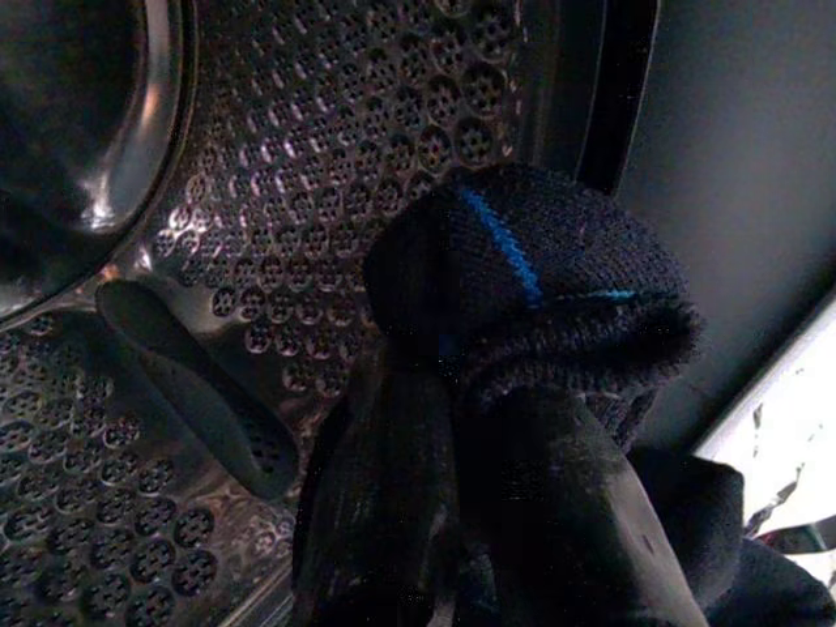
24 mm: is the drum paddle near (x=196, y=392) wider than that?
yes
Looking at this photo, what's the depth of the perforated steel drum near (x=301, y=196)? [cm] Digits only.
40.4
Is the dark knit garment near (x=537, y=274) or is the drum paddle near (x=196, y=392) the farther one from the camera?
drum paddle
